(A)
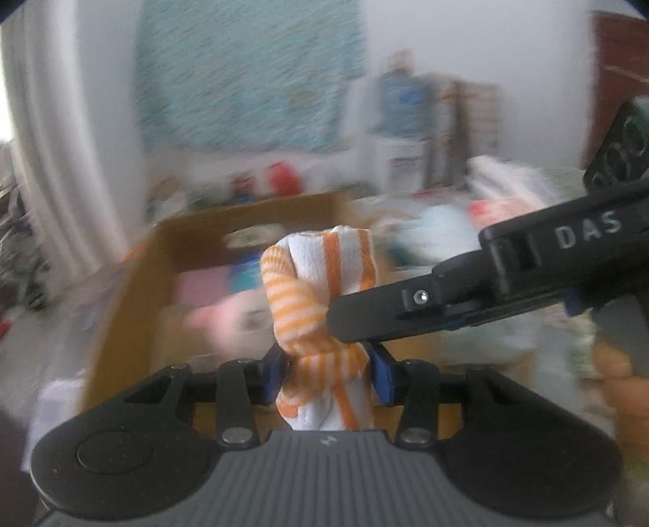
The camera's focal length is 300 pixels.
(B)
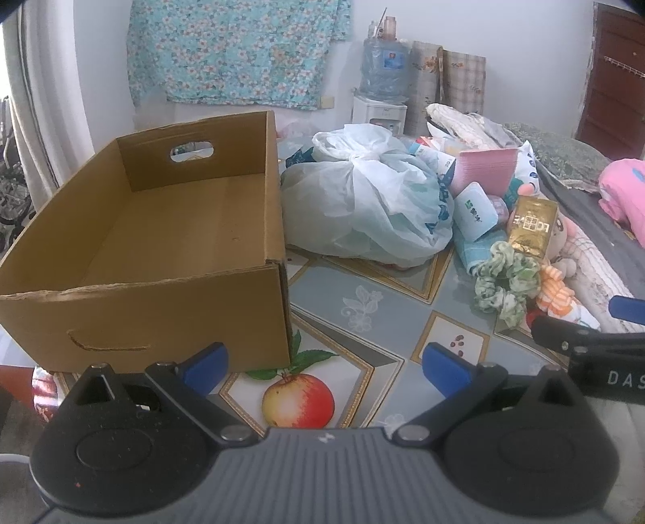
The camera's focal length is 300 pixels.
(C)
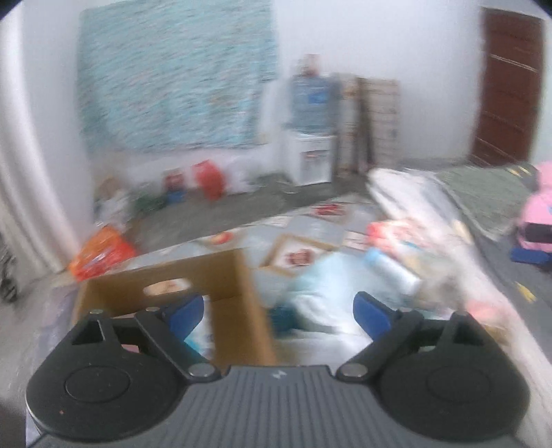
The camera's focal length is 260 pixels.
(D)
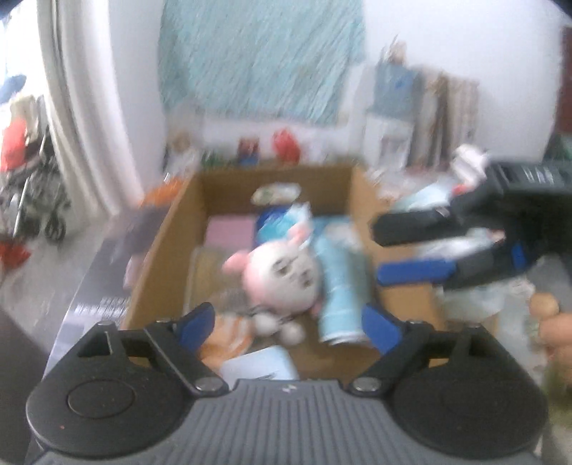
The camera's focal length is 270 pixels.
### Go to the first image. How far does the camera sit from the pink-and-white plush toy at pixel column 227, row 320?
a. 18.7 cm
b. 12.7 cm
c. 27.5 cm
c.

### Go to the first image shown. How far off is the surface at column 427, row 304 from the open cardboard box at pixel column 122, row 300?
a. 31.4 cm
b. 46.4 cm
a.

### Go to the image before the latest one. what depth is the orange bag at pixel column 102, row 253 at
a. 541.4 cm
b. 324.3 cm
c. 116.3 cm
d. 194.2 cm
c.

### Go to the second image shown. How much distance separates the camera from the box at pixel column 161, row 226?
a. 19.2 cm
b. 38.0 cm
b.

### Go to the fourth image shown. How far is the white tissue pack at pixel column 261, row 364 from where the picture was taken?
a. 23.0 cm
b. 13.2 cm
a.

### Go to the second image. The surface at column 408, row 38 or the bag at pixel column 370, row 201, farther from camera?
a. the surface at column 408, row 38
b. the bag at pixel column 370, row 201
a.

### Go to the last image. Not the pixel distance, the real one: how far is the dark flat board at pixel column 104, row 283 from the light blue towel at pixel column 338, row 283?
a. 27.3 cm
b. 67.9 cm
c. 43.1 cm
c.

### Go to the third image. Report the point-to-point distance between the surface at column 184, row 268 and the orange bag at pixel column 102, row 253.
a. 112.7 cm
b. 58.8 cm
a.

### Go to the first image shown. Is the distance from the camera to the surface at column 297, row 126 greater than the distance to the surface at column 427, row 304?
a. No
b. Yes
b.

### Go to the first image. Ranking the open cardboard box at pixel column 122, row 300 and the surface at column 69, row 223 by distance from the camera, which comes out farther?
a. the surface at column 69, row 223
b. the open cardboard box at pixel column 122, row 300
a.

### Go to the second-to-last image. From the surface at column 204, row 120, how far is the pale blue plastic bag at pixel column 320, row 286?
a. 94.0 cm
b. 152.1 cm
b.

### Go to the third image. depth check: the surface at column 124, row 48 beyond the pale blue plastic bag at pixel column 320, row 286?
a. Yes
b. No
a.

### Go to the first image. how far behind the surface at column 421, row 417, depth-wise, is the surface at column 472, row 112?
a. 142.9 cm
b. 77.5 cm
a.

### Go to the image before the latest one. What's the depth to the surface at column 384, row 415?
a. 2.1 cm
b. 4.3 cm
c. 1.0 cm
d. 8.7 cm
b.

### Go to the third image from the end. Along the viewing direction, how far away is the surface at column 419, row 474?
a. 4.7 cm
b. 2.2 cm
a.

